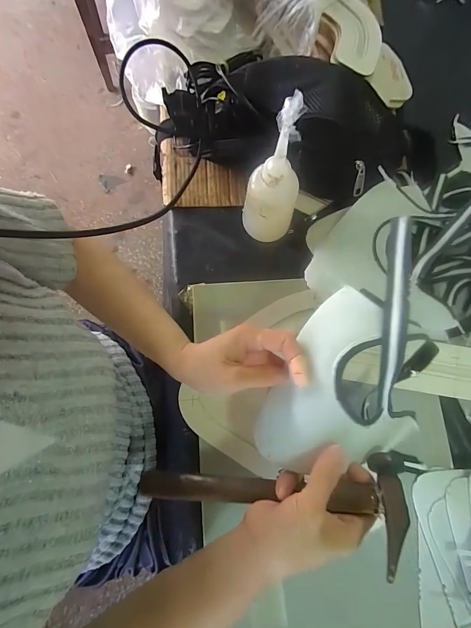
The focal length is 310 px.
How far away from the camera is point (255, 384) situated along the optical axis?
0.289m

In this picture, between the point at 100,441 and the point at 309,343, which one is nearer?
the point at 100,441

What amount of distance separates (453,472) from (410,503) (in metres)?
0.061

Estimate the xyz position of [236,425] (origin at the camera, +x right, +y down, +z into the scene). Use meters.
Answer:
(0.001, 0.126, 0.355)

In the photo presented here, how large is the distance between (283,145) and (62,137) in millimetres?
1383

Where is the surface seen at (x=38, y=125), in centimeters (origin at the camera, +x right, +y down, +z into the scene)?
(-82.6, -79.0, 132.0)

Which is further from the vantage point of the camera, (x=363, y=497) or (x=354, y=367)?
(x=354, y=367)

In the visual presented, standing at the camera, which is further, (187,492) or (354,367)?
(354,367)

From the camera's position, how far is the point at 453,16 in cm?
54.7

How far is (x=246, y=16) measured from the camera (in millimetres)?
473

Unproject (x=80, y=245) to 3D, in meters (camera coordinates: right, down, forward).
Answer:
(-0.168, -0.075, 0.341)

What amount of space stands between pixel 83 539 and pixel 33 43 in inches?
77.69

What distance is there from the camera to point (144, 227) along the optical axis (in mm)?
1216

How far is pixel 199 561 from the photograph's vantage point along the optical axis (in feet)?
0.893

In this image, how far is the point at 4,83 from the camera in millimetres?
1359

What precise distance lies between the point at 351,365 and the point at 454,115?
0.439m

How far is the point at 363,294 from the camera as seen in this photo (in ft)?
0.939

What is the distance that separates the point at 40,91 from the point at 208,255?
59.93 inches

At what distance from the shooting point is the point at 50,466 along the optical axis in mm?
221

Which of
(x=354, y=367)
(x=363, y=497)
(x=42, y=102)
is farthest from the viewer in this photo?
(x=42, y=102)

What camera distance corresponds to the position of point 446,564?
1.088ft

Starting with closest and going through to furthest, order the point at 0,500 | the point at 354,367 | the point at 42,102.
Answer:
the point at 0,500
the point at 354,367
the point at 42,102

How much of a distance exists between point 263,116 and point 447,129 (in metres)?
0.307
